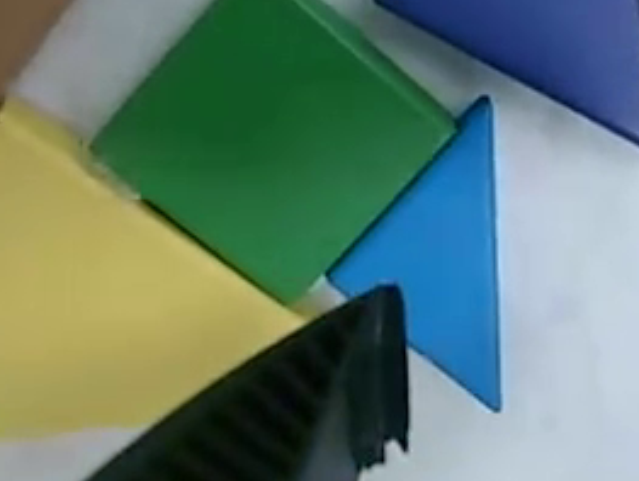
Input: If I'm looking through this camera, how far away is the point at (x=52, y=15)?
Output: approx. 14.8 cm
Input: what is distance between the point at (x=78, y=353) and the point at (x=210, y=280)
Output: approx. 2.2 cm
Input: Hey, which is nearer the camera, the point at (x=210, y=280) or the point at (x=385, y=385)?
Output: the point at (x=385, y=385)
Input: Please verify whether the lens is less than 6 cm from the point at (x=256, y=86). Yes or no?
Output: no
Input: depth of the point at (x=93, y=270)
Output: approx. 16.0 cm
